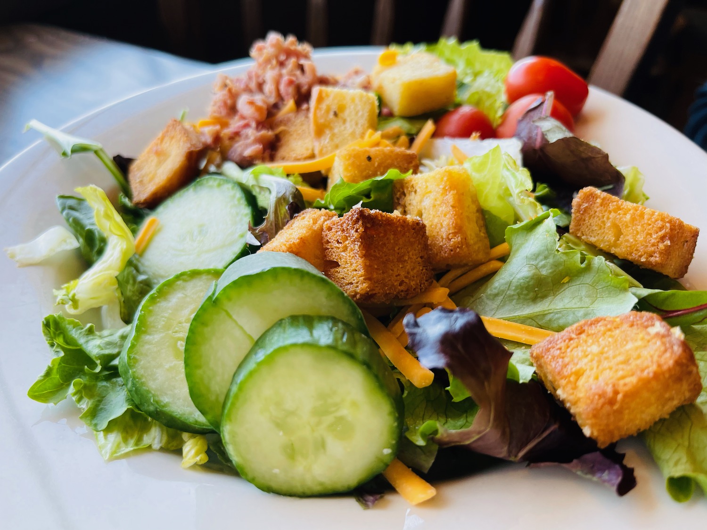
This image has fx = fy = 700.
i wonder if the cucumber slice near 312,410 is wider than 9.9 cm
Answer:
Nope
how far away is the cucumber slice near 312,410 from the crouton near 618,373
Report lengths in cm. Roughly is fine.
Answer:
7
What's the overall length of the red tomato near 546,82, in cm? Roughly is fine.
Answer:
3
